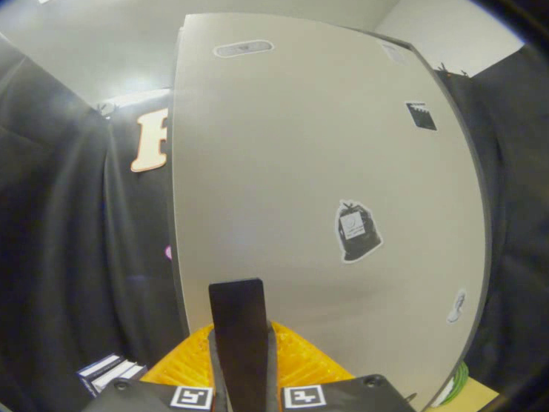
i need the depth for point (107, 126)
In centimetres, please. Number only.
89.3
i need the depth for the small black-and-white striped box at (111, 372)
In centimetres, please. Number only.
29.9
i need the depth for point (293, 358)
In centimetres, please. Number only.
9.4
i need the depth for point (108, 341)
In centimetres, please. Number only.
55.8
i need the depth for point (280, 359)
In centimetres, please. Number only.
9.3
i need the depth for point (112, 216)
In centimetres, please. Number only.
78.1
